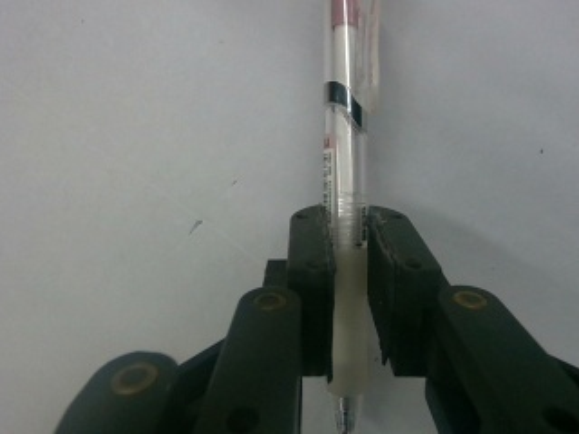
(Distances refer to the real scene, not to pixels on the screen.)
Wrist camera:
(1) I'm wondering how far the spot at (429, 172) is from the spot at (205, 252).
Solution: 76mm
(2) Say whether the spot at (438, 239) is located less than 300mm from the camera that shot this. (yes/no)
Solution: yes
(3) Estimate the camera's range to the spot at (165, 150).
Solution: 136mm
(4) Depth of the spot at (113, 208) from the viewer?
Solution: 139mm
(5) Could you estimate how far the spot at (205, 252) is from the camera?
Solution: 132mm
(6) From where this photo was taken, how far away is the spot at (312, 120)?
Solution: 127mm
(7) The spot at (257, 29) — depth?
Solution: 132mm
